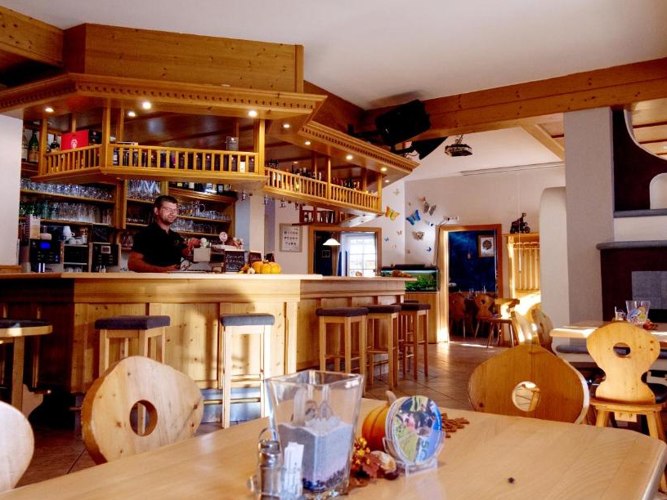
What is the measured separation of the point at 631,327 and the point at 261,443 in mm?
2722

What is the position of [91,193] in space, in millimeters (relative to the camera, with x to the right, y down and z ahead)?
(-2956, -698, 7344)

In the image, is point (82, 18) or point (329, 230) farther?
point (329, 230)

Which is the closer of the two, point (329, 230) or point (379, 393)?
point (379, 393)

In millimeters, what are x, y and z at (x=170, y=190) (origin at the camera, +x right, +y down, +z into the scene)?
(-2299, -841, 8433)

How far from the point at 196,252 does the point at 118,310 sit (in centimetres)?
134

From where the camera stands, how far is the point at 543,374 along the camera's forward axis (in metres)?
1.72

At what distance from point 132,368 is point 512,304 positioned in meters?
9.53

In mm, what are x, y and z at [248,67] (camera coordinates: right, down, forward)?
(-794, -1705, 5497)

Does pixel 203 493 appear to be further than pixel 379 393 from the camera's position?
No

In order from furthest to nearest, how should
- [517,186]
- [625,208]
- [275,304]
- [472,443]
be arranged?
[517,186], [625,208], [275,304], [472,443]

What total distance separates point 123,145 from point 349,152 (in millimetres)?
2673

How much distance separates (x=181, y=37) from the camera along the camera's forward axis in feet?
17.6

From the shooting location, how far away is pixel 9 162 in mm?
5694

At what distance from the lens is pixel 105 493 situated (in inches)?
40.4

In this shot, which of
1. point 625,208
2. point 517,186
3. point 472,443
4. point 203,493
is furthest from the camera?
point 517,186

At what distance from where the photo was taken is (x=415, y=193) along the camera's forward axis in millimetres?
12919

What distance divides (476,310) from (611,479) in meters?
11.3

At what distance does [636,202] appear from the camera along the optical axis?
5.98 metres

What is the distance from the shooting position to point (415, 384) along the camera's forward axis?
628 centimetres

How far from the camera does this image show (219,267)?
6.31 meters

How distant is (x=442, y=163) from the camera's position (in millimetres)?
11042

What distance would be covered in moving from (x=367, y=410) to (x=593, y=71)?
570 cm
